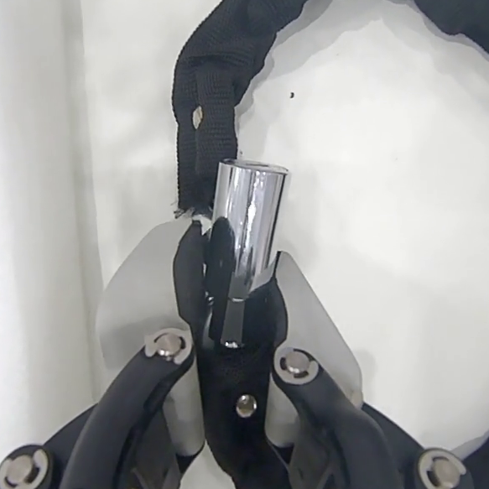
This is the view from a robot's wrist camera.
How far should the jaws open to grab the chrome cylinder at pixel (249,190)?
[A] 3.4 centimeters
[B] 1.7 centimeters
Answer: B
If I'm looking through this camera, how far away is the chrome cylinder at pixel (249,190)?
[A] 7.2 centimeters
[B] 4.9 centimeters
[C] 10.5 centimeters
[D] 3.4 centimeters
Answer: C
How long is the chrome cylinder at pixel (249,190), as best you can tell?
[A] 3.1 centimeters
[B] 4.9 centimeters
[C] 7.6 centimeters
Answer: B
